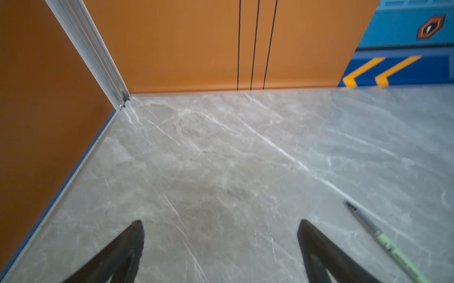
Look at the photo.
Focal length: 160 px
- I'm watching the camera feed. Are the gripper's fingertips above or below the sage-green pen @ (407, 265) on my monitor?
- Above.
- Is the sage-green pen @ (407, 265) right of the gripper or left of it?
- Right.
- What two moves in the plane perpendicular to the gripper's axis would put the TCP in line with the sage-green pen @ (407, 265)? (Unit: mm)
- 204 millimeters to the right, 107 millimeters down.
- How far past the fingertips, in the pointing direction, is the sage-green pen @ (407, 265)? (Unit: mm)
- ~34 millimeters.
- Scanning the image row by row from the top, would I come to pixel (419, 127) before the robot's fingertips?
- Yes.
